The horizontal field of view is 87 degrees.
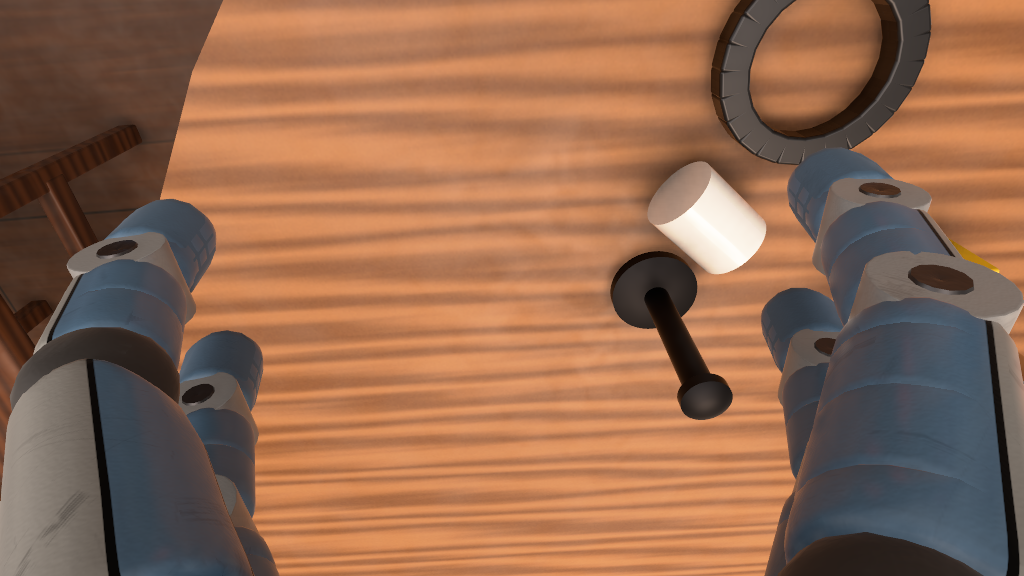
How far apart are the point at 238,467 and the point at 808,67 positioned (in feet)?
1.067

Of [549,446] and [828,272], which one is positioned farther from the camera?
[549,446]

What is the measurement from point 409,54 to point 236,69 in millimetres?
92

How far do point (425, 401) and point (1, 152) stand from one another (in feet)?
3.824

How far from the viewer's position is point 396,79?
0.291 m

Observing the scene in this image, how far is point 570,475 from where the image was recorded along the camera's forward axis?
46.1 centimetres

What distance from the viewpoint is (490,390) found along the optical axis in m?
0.409

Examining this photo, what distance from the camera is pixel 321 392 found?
404 mm

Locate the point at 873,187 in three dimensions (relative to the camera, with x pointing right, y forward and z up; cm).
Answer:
(6.7, 10.1, 1.9)

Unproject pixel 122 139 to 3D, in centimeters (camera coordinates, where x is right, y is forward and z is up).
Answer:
(-70.6, 98.4, 26.9)

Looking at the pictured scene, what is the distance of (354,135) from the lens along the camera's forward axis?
0.306 metres

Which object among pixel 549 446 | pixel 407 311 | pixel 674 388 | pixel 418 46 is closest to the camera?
pixel 418 46

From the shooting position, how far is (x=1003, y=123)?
0.315 m

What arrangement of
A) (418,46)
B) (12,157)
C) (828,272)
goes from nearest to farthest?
1. (828,272)
2. (418,46)
3. (12,157)

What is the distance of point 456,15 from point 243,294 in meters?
0.222

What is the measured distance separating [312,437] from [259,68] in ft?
0.899

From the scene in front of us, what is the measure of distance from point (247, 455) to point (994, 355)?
12.4 centimetres

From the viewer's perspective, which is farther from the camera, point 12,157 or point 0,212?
point 12,157

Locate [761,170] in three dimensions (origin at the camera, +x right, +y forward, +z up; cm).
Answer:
(14.9, 32.5, 7.0)

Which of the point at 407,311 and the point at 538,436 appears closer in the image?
the point at 407,311

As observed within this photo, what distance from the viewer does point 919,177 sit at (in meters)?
0.331

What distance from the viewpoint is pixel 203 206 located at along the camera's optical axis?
32.5cm

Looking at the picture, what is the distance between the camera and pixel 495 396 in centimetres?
41.2
